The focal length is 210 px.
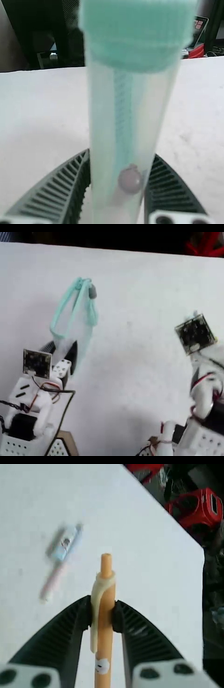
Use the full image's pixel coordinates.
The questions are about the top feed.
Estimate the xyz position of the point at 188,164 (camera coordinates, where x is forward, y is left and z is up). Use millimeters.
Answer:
(254, -90, -62)

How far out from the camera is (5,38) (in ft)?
3.608

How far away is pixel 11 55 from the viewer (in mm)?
1172

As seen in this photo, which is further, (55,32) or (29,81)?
(55,32)

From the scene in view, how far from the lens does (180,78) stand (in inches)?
15.50

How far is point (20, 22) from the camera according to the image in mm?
1171

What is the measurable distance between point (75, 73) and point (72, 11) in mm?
325

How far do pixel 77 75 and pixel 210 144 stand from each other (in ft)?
0.873

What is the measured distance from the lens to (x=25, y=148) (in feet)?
0.918

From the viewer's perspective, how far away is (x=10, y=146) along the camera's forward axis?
283 mm

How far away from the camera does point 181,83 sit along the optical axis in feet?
1.249

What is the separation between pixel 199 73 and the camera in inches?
15.88

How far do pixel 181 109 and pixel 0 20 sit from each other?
3.556 feet

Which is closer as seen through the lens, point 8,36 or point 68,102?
point 68,102

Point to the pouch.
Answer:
(134, 93)

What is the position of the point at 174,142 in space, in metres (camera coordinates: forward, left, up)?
(0.280, -0.082, -0.039)

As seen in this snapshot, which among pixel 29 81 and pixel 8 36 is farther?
pixel 8 36

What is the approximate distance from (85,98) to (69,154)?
0.118 metres
